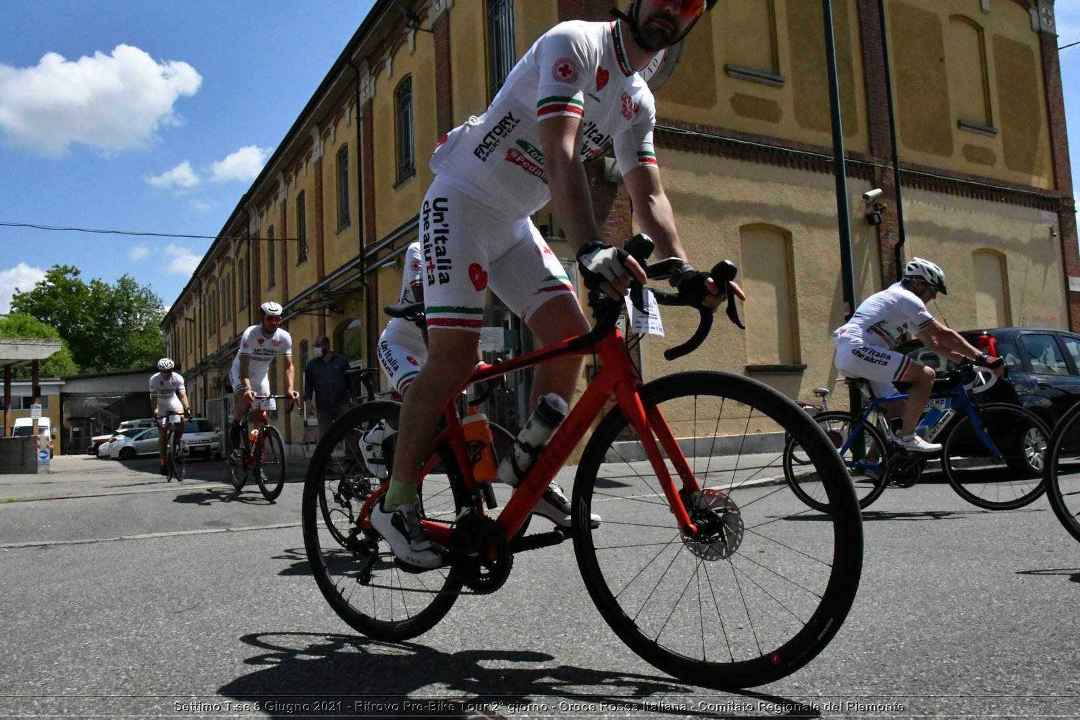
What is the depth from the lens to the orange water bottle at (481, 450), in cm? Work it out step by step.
Edge pixels: (473, 407), (486, 482)
Physical size parallel to the image plane ≈ 25.6 cm
Size in the image = √((486 − 473)² + (482 − 407)²) = 76 px
Focal length ≈ 810 px
Distance = focal length × physical size ÷ size in the image = 810 × 25.6 ÷ 76 = 272.8 cm
